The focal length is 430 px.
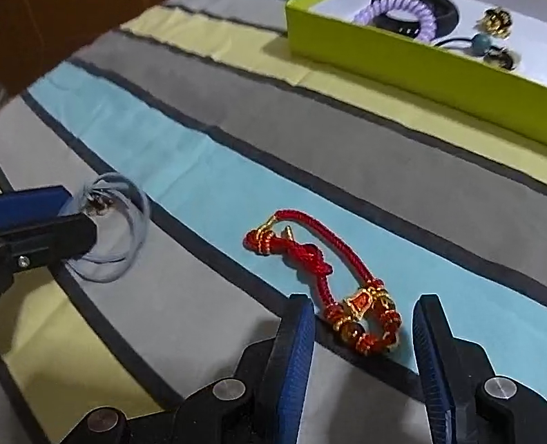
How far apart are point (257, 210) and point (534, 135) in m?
0.13

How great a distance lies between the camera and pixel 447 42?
0.22 m

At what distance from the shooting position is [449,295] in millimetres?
136

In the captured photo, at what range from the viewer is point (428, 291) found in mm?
139

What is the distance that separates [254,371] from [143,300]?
0.08m

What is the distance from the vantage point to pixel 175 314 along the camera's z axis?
0.15 metres

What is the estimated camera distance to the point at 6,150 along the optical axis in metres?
0.25

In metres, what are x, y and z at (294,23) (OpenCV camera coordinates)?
(0.009, -0.117, 0.232)

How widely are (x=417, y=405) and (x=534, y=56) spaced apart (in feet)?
0.73

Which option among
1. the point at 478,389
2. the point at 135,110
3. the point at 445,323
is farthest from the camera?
the point at 135,110

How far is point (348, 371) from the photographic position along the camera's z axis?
128 millimetres

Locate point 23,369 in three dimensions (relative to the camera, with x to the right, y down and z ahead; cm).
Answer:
(-10.9, 6.1, 14.9)

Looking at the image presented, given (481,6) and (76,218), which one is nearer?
(76,218)

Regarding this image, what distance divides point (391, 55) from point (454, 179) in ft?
0.25

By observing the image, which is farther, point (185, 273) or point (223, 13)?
point (223, 13)

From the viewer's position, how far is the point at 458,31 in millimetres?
239

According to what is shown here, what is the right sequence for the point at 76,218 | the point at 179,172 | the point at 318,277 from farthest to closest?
the point at 179,172, the point at 76,218, the point at 318,277

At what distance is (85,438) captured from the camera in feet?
0.22

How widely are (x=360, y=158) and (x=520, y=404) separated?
13.6cm

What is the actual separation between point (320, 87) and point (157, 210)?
0.11 meters

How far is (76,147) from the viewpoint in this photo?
23.4cm

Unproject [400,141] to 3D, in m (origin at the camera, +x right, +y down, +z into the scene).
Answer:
(0.058, -0.037, 0.187)

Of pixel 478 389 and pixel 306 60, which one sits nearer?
pixel 478 389
